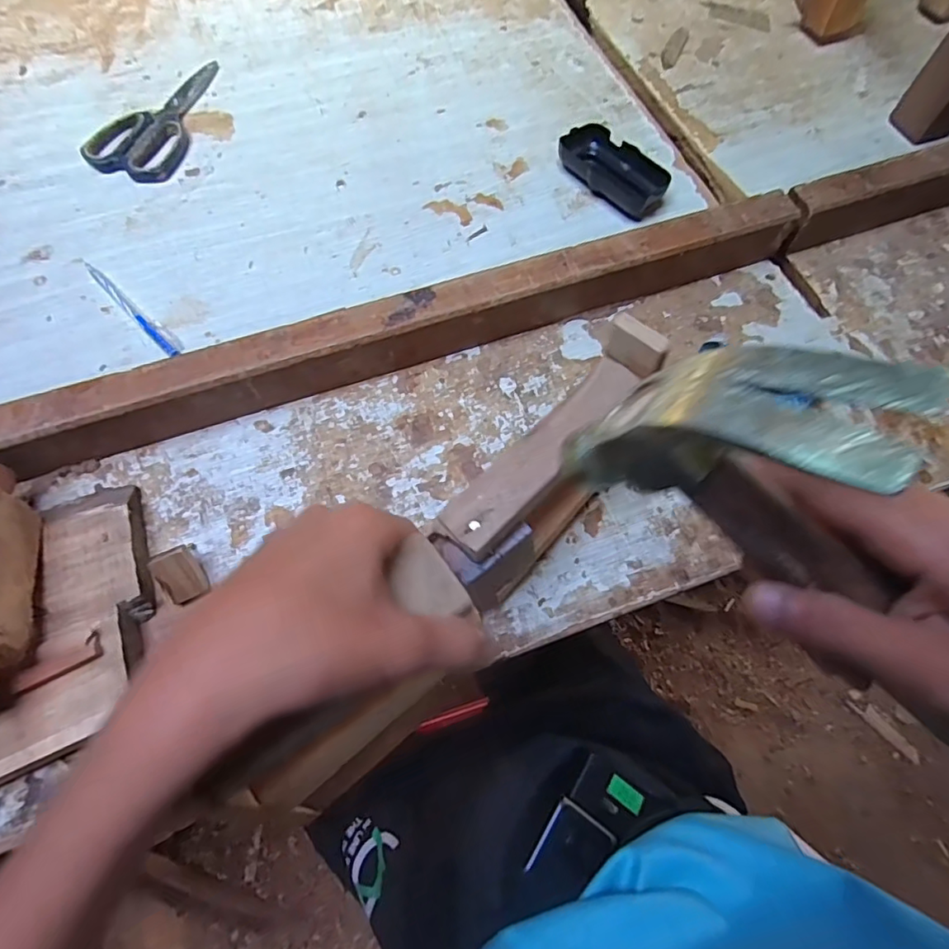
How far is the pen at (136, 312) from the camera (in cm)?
44.8
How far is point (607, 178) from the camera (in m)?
0.498
